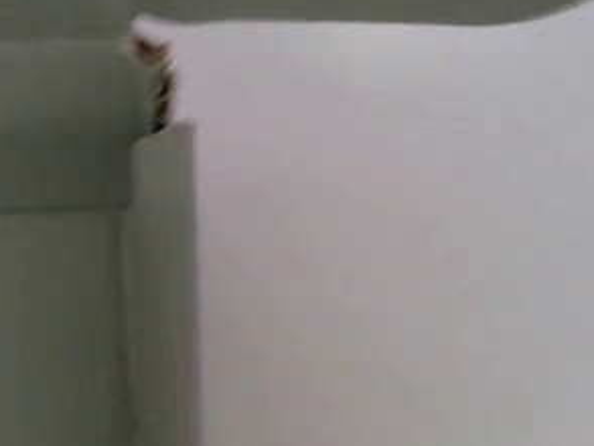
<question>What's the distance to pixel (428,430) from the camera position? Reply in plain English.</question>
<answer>From where the picture was taken, pixel (428,430) is about 4.9 inches away.</answer>
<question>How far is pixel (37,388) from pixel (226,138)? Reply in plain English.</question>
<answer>The estimated distance from pixel (226,138) to pixel (37,388) is 1.8 inches.</answer>
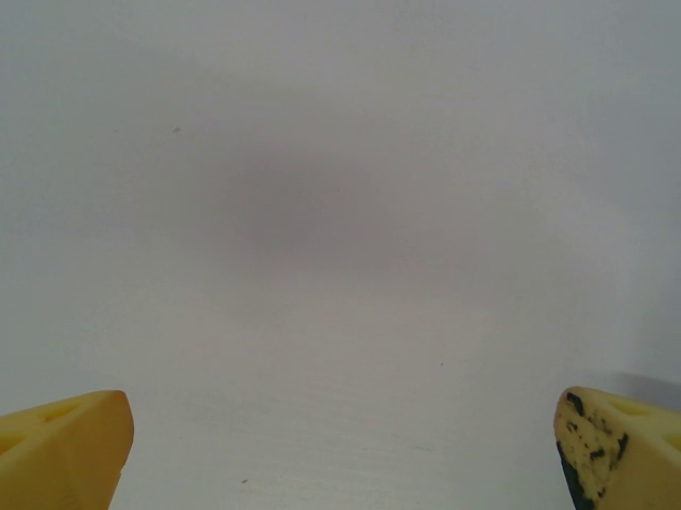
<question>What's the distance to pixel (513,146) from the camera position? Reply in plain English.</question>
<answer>From where the picture was taken, pixel (513,146) is about 10.1 inches away.</answer>
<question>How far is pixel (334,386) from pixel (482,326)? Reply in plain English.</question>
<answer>The estimated distance from pixel (482,326) to pixel (334,386) is 3.4 inches.</answer>
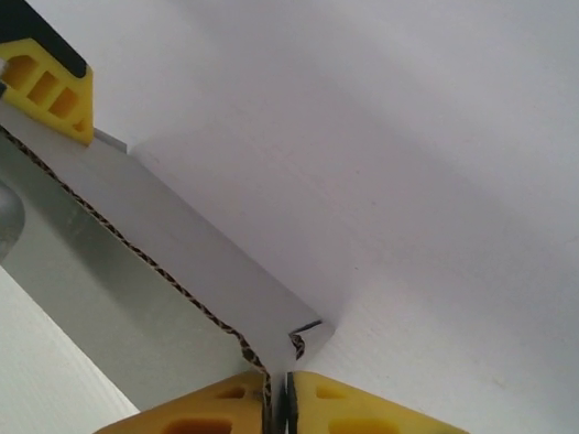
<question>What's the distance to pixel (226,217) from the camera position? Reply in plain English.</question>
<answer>From where the picture was taken, pixel (226,217) is about 9.0 inches away.</answer>
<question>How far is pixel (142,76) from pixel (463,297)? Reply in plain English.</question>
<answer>The estimated distance from pixel (463,297) to pixel (142,76) is 8.4 inches.</answer>
